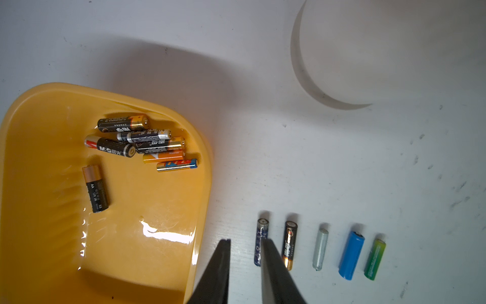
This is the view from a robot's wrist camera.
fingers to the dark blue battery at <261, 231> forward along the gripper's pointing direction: 7 cm.
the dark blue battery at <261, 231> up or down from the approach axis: Down.
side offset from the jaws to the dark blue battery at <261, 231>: Right 2 cm.
